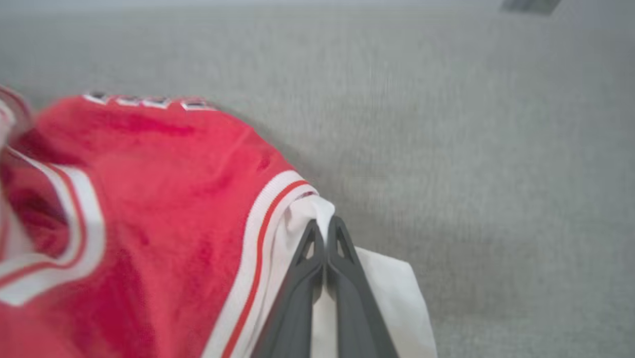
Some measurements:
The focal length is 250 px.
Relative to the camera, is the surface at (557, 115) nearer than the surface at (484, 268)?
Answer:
Nope.
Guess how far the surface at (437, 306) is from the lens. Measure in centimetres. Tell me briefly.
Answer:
Looks like 15.2 cm.
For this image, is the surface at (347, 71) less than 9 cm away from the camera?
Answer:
Nope.
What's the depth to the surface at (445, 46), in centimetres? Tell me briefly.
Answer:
The surface at (445, 46) sits about 22.0 cm away.
